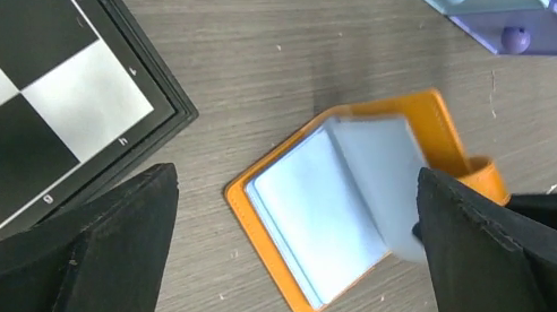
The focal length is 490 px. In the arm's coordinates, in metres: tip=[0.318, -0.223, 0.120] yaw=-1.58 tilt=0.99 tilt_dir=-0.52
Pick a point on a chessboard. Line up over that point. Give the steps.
Chessboard: pixel (6, 98)
Going straight down, the gripper lands at: (164, 146)
Offset right in the image ≈ -0.067 m
Offset up in the image ≈ 0.023 m
Image right, in the arm's axes = (cos(yaw), sin(yaw)) = (cos(-1.58), sin(-1.58)) = (-0.009, -1.000)
Image up, in the arm's axes = (-sin(yaw), cos(yaw)) = (1.000, -0.009)
Move = offset right × image right + offset up × image up = -0.067 × (-0.009, -1.000) + 0.023 × (1.000, -0.009) = (0.024, 0.067) m
Goal = tip + move = (0.318, -0.223) + (0.024, 0.067) = (0.342, -0.156) m
Distance to move = √(0.024² + 0.067²) = 0.071 m
Lined up before moving (within 0.02 m)? 0.071 ≥ 0.02, so no
